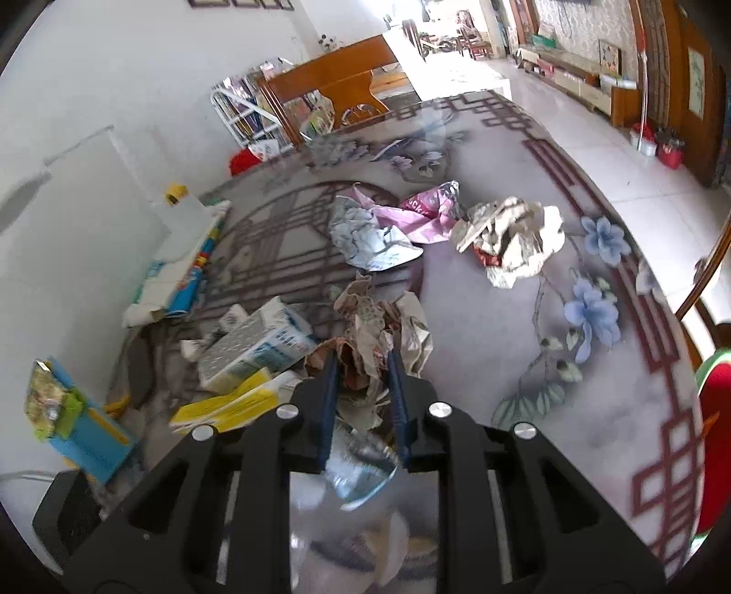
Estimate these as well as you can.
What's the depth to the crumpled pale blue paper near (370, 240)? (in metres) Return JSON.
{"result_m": 0.253}
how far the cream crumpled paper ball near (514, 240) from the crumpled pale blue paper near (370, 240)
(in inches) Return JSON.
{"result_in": 5.0}
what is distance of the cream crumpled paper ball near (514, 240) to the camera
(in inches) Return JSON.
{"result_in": 7.0}
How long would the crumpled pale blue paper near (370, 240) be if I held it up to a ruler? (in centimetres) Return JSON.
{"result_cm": 8.3}
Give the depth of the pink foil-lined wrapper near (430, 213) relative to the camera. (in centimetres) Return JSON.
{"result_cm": 25.8}
